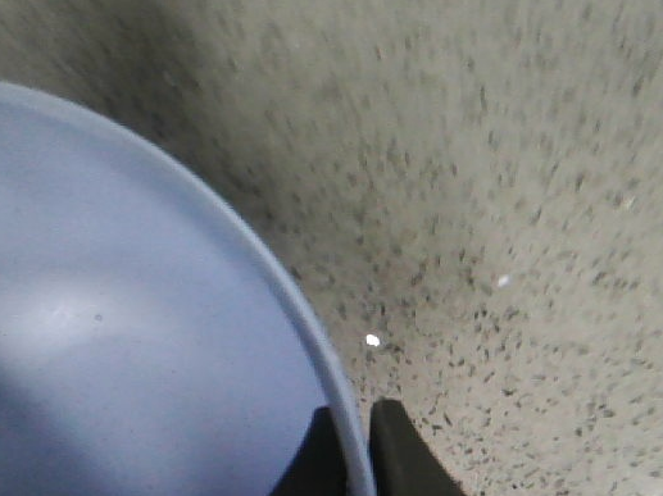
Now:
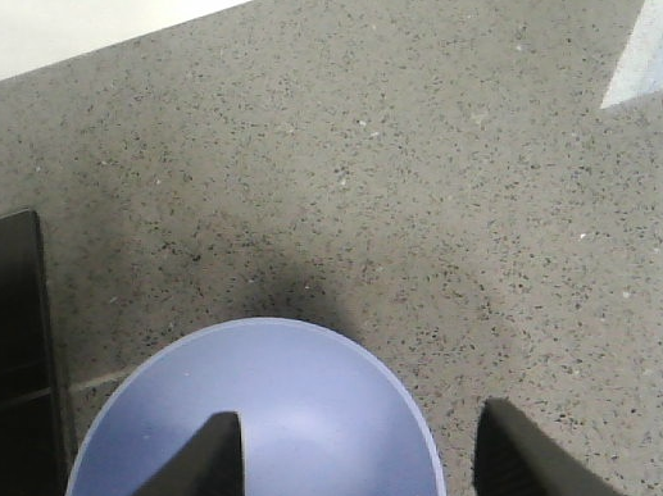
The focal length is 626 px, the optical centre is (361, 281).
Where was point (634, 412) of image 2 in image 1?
out of view
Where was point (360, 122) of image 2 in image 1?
out of view
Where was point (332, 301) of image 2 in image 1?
[210, 98]
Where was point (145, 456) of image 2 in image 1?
out of view
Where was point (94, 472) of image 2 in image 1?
out of view
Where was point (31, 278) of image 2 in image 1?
out of view
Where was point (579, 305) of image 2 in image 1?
[642, 83]
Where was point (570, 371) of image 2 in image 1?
[621, 201]
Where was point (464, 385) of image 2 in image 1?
[442, 235]
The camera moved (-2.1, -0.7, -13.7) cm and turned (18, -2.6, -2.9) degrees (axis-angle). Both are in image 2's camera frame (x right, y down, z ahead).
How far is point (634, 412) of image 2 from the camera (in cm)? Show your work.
In image 1: out of view, so can't triangulate
Depth ≈ 30.8 cm
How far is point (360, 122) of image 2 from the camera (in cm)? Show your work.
In image 1: out of view, so can't triangulate
Depth ≈ 38.6 cm
